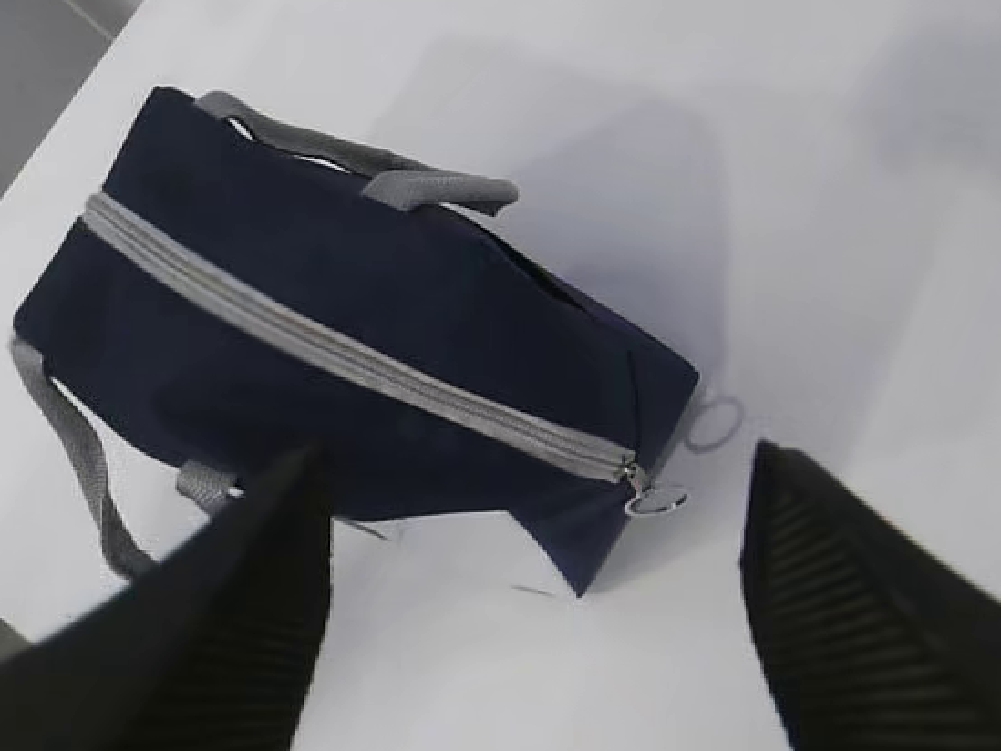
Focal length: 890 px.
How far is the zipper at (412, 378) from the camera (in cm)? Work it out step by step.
Actual size ≈ 25.9 cm
Opposite edges: (83, 218), (650, 495)
Apparent size = √((650 − 83)² + (495 − 218)²) = 631 px
Depth = focal length × actual size / apparent size = 890 × 25.9 / 631 = 36.5 cm
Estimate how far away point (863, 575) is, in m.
0.087
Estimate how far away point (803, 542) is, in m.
0.098
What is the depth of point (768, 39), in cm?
54.8
